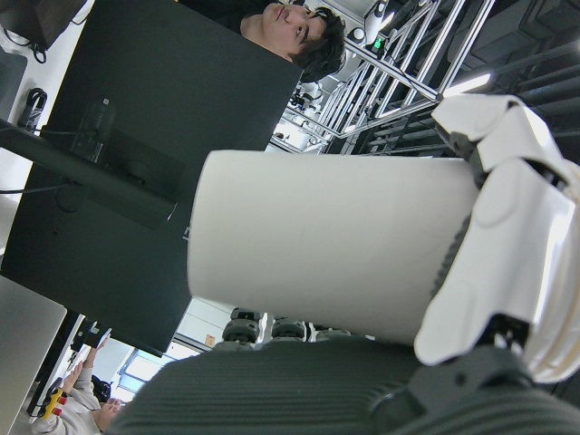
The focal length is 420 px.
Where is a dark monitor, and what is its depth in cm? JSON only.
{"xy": [188, 90], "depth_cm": 62.8}
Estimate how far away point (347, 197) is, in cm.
12.7
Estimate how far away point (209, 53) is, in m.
0.619
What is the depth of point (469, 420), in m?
0.067
